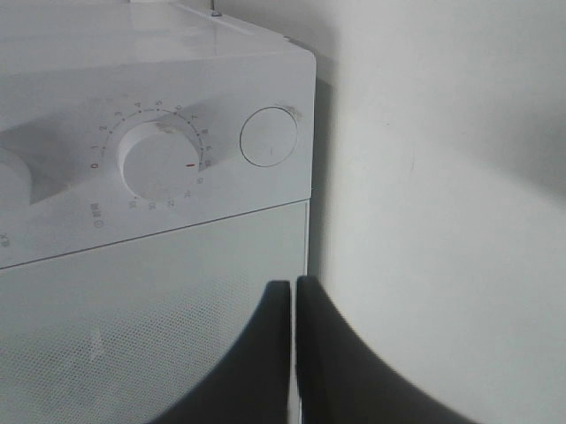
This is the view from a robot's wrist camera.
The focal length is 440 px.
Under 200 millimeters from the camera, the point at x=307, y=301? Yes.
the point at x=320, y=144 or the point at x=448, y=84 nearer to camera point at x=448, y=84
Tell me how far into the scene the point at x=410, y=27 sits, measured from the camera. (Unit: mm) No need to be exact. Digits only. 194
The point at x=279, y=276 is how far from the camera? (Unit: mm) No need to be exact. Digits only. 294
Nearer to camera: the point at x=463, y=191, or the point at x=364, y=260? point at x=463, y=191
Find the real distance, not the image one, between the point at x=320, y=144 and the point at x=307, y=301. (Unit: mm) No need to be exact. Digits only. 196
